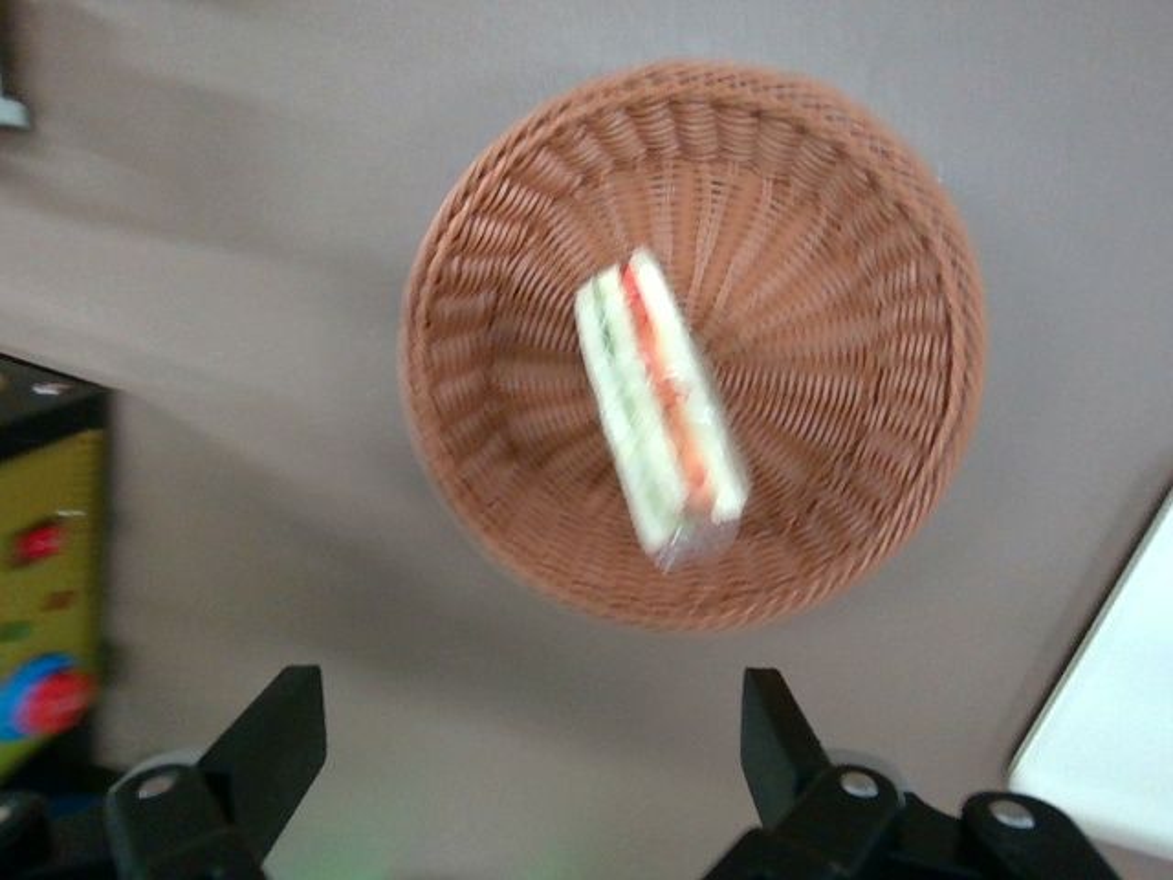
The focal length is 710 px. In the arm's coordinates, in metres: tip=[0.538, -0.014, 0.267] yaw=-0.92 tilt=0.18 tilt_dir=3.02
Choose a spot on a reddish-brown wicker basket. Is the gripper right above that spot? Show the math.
Reddish-brown wicker basket: pixel (809, 242)
Where the gripper would land: (609, 451)
Offset right in the image ≈ 0.098 m
Offset up in the image ≈ 0.092 m
Image right, in the arm's axes = (cos(yaw), sin(yaw)) = (cos(-0.92), sin(-0.92)) = (0.606, -0.796)
Image up, in the arm's axes = (-sin(yaw), cos(yaw)) = (0.796, 0.606)
Move = offset right × image right + offset up × image up = 0.098 × (0.606, -0.796) + 0.092 × (0.796, 0.606) = (0.133, -0.022) m
Goal = tip + move = (0.538, -0.014) + (0.133, -0.022) = (0.671, -0.036) m
Length of the move = √(0.133² + (-0.022)²) = 0.135 m
Lined up (within 0.02 m)? 0.135 ≥ 0.02, so no
